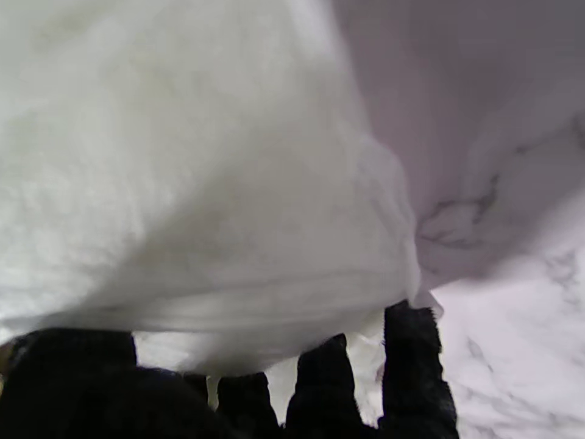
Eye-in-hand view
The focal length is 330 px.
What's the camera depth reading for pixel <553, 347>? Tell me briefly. 15.5 cm, roughly.
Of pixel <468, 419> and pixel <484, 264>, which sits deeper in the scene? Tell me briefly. It would be pixel <468, 419>.
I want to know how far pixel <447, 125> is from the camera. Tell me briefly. Maybe 11.2 cm.
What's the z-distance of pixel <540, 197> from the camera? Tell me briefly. Close to 11.7 cm.
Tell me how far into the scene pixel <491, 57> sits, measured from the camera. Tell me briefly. 9.7 cm, roughly.
